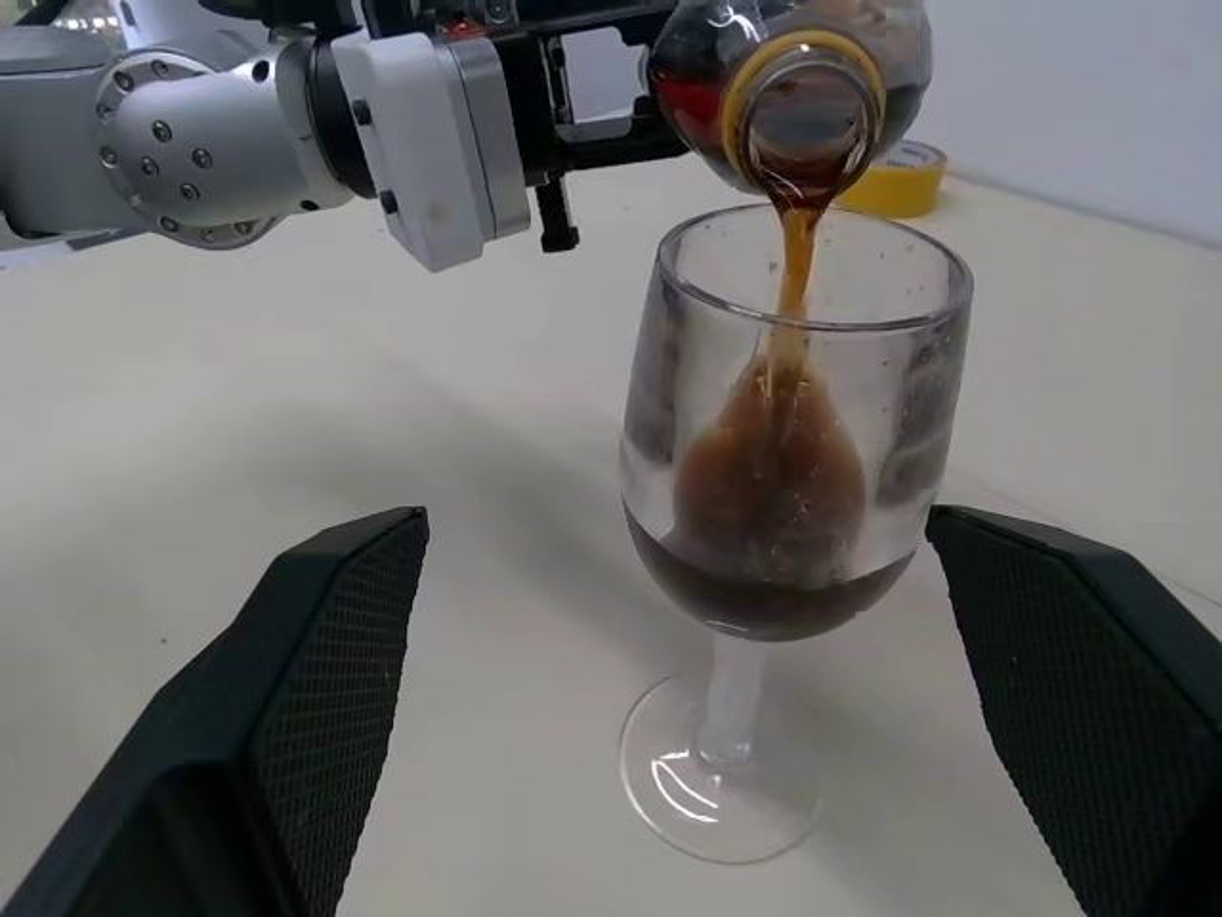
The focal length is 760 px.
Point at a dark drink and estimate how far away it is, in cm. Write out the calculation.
Location: (749, 610)
Opposite edges: (645, 568), (871, 603)
Size in the image = sqrt((871 - 645)^2 + (603 - 568)^2) = 229 px
Real size ≈ 5.1 cm
Distance from the camera = focal length * real size / size in the image = 760 * 5.1 / 229 = 16.9 cm
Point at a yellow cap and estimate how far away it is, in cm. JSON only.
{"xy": [902, 186], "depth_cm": 60.7}
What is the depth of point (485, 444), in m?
0.386
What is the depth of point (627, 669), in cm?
28.2
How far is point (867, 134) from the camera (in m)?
0.136
